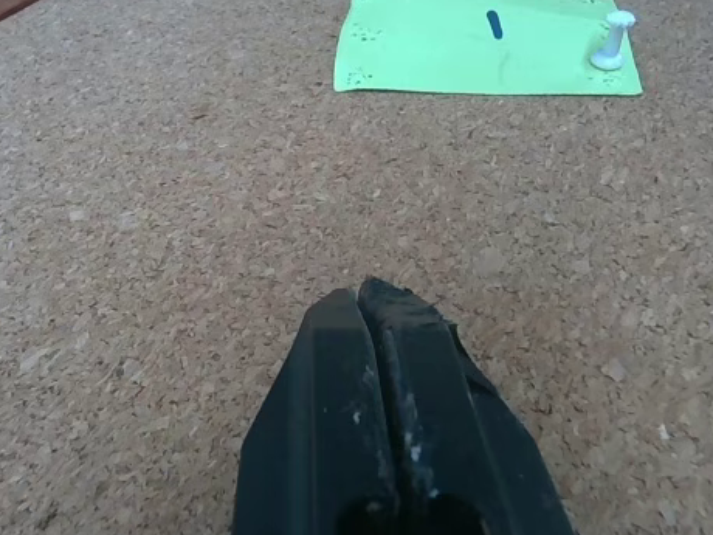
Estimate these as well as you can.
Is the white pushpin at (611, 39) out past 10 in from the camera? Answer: no
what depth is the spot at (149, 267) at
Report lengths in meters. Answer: 0.117 m
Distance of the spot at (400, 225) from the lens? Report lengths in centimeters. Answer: 12.3 cm
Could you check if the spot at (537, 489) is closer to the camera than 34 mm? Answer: no
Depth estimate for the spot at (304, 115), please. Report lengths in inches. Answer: 5.7 in
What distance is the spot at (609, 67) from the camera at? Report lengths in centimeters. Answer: 15.5 cm
